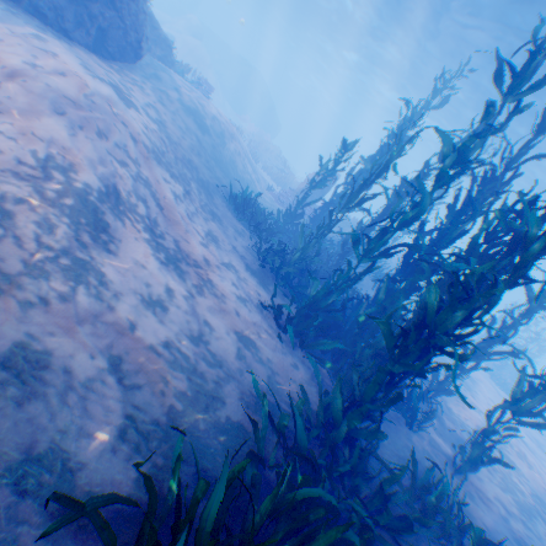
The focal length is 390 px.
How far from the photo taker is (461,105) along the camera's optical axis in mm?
28525

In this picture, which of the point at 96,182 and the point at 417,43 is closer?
the point at 96,182

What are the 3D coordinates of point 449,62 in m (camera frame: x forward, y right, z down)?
(24.09, 11.05, -13.30)

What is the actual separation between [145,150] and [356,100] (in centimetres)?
5161

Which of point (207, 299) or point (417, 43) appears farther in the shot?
point (417, 43)

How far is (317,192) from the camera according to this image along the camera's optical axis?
20.2m

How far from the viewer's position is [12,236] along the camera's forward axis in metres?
3.94

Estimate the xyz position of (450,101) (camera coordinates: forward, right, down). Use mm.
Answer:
(29398, 13458, -13116)

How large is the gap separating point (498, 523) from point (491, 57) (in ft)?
71.6

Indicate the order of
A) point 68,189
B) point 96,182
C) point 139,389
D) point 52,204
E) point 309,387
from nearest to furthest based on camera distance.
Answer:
point 139,389 → point 52,204 → point 68,189 → point 96,182 → point 309,387

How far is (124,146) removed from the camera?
6.74m

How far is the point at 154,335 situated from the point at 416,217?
15.2 ft

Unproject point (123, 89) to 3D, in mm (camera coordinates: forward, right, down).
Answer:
(9031, -3608, -4441)

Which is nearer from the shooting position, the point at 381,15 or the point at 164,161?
the point at 164,161

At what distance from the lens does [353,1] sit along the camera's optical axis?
1036 inches

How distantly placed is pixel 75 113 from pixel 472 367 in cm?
977

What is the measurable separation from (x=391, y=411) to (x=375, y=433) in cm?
339

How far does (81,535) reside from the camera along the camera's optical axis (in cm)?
258

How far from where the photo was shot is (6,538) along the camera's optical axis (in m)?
2.35

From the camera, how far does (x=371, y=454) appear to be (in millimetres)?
5406

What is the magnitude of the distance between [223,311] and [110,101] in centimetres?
471

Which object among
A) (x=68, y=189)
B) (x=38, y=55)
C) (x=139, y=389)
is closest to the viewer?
(x=139, y=389)

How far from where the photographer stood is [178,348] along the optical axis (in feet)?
15.1
